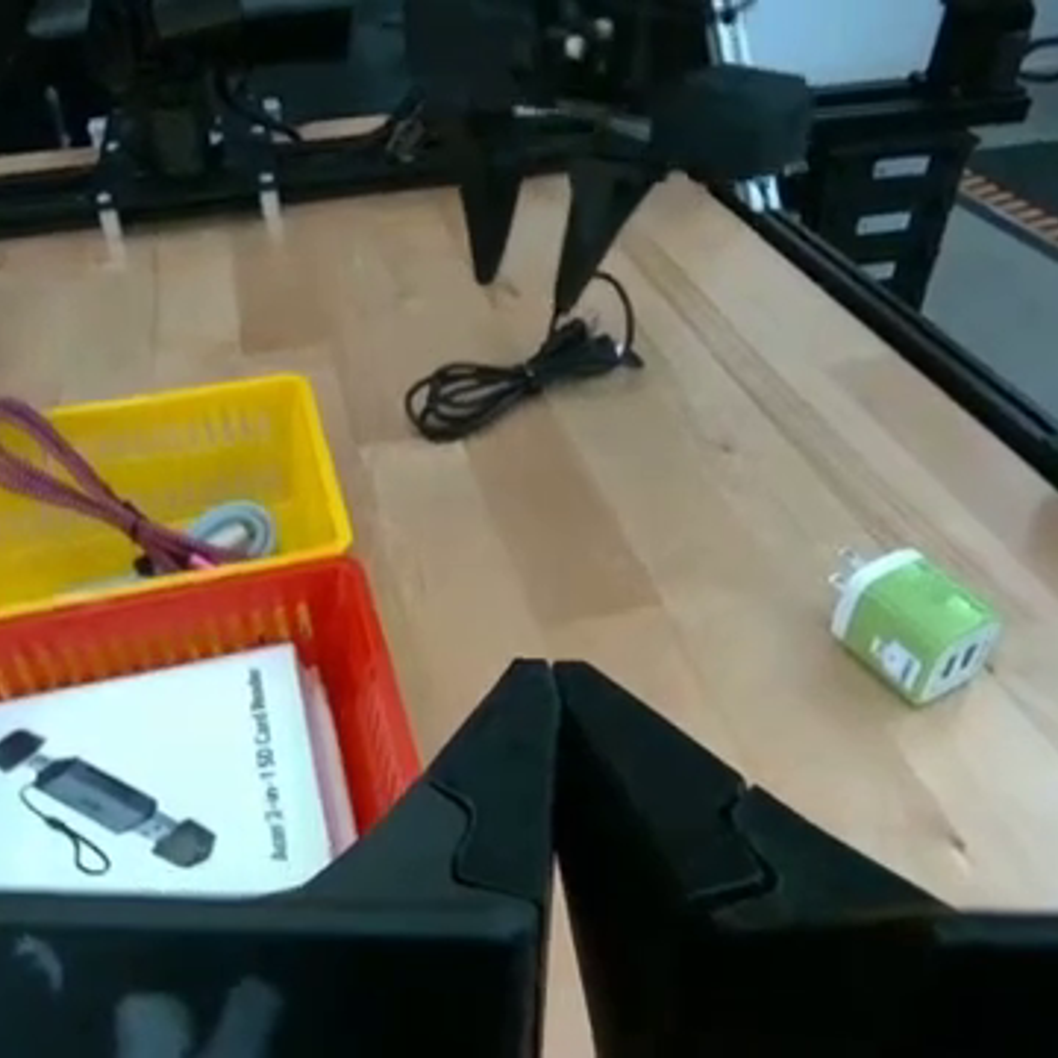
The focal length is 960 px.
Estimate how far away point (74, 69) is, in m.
0.89
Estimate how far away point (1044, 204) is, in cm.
266.8
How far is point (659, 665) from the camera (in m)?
0.33
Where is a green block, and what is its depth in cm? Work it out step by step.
Position in the image: (915, 621)
Endpoints: (845, 570), (976, 674)
Span in the image = sqrt((976 - 845)^2 + (674 - 570)^2) = 167 px
Actual span ≈ 5.1 cm
Depth = focal length * actual span / span in the image = 960 * 5.1 / 167 = 29.3 cm
